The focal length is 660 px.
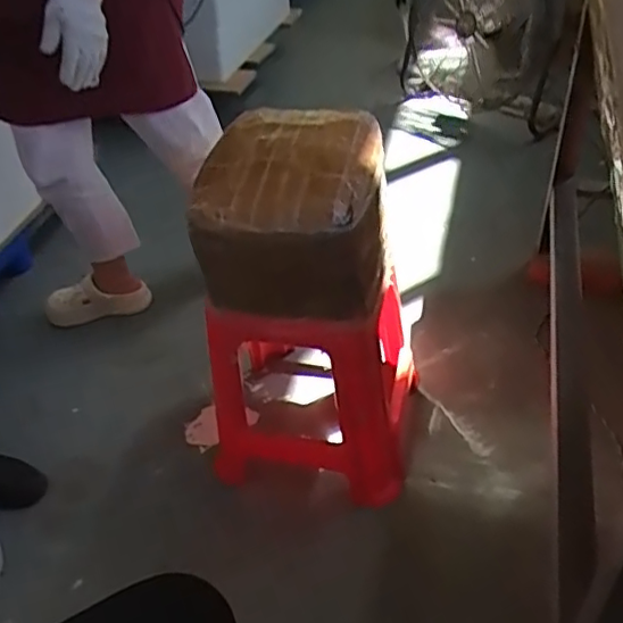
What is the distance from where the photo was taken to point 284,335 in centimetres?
102.8

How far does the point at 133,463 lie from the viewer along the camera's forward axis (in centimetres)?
137.2

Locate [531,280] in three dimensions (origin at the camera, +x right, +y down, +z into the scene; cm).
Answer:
(53.7, -7.6, 160.8)

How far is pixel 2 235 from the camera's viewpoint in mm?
1621

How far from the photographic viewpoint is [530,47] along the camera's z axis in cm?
259.1

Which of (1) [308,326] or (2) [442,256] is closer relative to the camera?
(1) [308,326]

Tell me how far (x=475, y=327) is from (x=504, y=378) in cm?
16.0

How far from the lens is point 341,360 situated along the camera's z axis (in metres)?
1.072

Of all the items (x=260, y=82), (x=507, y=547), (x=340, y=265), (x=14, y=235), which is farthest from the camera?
(x=260, y=82)

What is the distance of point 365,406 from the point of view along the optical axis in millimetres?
1155

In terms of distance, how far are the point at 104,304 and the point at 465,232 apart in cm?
97.9

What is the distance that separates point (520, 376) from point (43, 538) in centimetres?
102.2

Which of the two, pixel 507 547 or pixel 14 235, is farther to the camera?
pixel 14 235

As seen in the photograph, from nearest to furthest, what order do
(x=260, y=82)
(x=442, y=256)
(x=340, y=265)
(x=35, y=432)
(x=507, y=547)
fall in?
(x=340, y=265)
(x=507, y=547)
(x=35, y=432)
(x=442, y=256)
(x=260, y=82)

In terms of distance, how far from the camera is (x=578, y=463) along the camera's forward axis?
1.000m

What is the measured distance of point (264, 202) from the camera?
885mm

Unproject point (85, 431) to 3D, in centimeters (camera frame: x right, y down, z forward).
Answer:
(-49.1, 26.1, 143.3)

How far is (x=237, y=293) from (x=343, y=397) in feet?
0.932

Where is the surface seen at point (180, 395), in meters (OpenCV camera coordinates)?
(-0.287, 0.183, 1.438)

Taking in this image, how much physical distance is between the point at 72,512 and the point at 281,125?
2.788ft

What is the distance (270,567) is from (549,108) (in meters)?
1.716

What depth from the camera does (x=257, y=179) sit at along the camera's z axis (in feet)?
2.997

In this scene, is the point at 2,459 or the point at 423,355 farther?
the point at 423,355
